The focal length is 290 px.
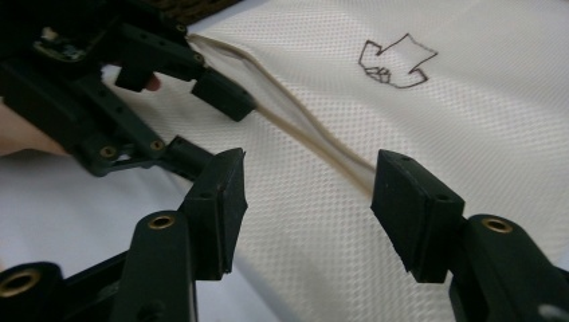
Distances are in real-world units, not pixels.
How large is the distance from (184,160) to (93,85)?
0.055 meters

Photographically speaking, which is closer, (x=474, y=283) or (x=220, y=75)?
(x=474, y=283)

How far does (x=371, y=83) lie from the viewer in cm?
22.6

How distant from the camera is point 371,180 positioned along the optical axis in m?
0.169

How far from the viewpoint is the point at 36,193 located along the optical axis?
184mm

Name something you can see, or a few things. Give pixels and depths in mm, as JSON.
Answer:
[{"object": "bag", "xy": [309, 175], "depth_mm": 177}]

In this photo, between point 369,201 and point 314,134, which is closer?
point 369,201

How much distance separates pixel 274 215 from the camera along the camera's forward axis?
0.546 ft

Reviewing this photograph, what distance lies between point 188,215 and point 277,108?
0.139m

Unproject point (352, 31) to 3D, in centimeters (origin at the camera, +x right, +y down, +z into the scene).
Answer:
(6.0, -11.4, 25.7)

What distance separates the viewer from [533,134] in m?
0.194

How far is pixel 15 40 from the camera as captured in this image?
4.79 inches

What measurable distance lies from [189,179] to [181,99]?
0.280ft

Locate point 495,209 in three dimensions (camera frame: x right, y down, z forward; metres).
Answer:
(0.117, 0.027, 0.159)

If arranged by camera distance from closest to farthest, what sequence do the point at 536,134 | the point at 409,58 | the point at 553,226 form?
the point at 553,226
the point at 536,134
the point at 409,58

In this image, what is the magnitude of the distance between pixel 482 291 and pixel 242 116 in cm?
17.1

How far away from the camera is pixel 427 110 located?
0.690ft

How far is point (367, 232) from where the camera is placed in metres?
0.154
